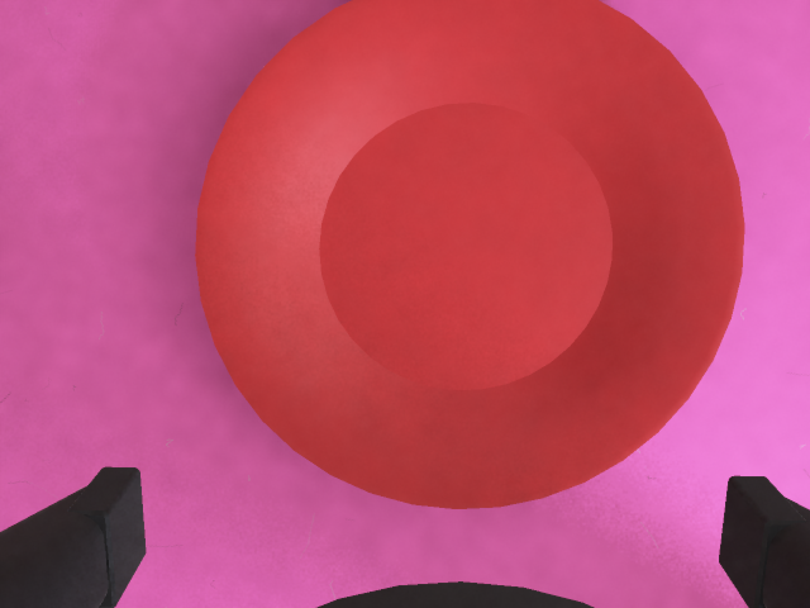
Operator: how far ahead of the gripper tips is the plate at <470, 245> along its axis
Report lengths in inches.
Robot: About 6.4 inches
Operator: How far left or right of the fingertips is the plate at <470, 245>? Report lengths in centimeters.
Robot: 1.7 centimeters right
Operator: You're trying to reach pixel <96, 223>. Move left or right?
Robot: Left
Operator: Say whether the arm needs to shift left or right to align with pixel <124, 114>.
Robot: Left
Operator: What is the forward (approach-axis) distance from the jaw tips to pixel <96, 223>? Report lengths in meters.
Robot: About 0.164 meters
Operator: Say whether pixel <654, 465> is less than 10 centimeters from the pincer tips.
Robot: No
